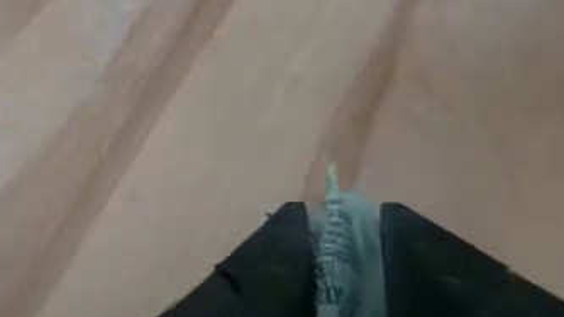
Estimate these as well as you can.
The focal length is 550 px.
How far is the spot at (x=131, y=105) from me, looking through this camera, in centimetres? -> 13.0 cm
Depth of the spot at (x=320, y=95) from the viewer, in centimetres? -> 13.3 cm
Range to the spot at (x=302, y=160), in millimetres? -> 123 mm
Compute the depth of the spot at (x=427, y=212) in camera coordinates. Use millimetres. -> 117 mm
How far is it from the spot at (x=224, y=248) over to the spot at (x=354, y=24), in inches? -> 2.8 in
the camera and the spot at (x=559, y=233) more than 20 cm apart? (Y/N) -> N
